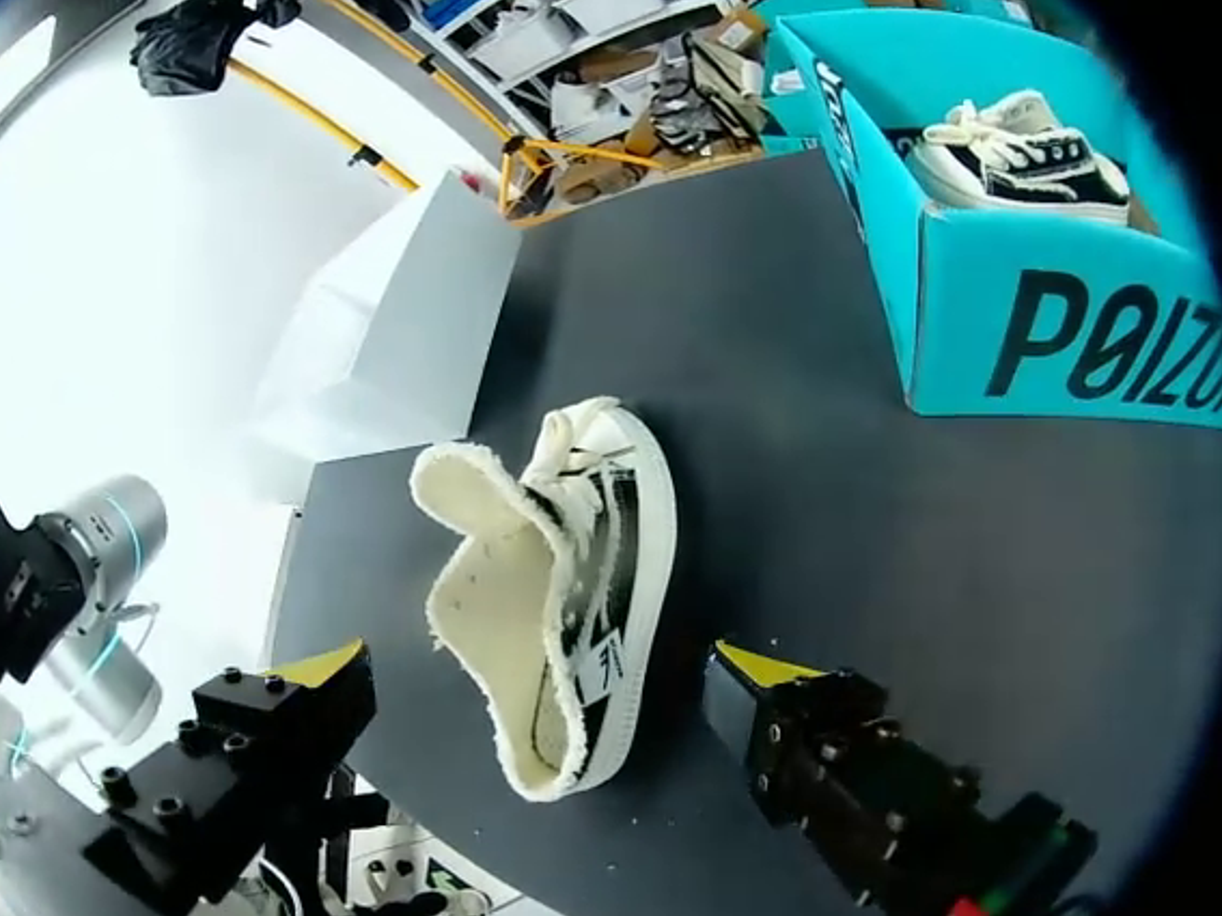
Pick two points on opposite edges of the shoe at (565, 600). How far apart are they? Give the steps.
Real size: about 14.2 cm
Opposite edges: (427, 617), (665, 589)
Size in pixels = sqrt((665 - 427)^2 + (617 - 589)^2) = 240 px
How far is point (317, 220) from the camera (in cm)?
135.0
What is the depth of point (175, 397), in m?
1.08
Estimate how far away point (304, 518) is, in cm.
65.6
